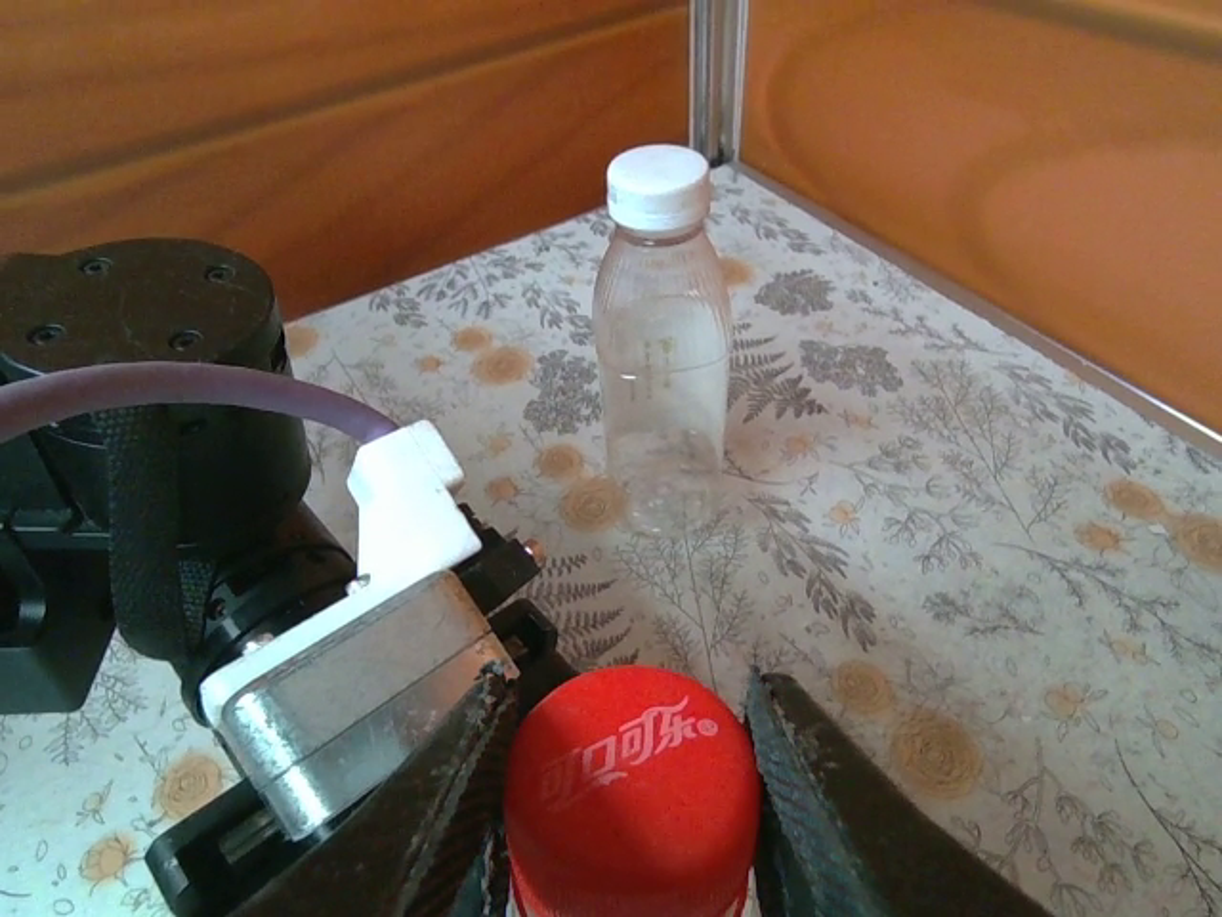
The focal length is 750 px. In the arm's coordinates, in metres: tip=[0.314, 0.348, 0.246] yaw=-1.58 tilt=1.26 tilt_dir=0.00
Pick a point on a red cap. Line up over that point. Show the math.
Red cap: at (631, 812)
Where the gripper would land: (629, 714)
Error right in the picture ≈ 0.000 m
Error up in the picture ≈ -0.016 m
Picture right, in the arm's axes = (cos(yaw), sin(yaw)) = (cos(-1.58), sin(-1.58)) = (-0.009, -1.000)
Picture up, in the arm's axes = (-sin(yaw), cos(yaw)) = (1.000, -0.009)
Move = error right × picture right + error up × picture up = 0.000 × (-0.009, -1.000) + (-0.016) × (1.000, -0.009) = (-0.016, 0.000) m
Goal = tip + move = (0.314, 0.348) + (-0.016, 0.000) = (0.298, 0.348) m
Length of the move = √((-0.016)² + 0.000²) = 0.016 m
Lined up before the move (within 0.02 m)? 0.016 < 0.02, so yes
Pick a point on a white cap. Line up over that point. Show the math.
White cap: at (657, 186)
Where the gripper would land: (629, 714)
Error right in the picture ≈ 0.013 m
Error up in the picture ≈ 0.224 m
Picture right, in the arm's axes = (cos(yaw), sin(yaw)) = (cos(-1.58), sin(-1.58)) = (-0.009, -1.000)
Picture up, in the arm's axes = (-sin(yaw), cos(yaw)) = (1.000, -0.009)
Move = error right × picture right + error up × picture up = 0.013 × (-0.009, -1.000) + 0.224 × (1.000, -0.009) = (0.224, -0.015) m
Goal = tip + move = (0.314, 0.348) + (0.224, -0.015) = (0.538, 0.333) m
Length of the move = √(0.224² + (-0.015)²) = 0.225 m
Lined up before the move (within 0.02 m)? 0.225 ≥ 0.02, so no
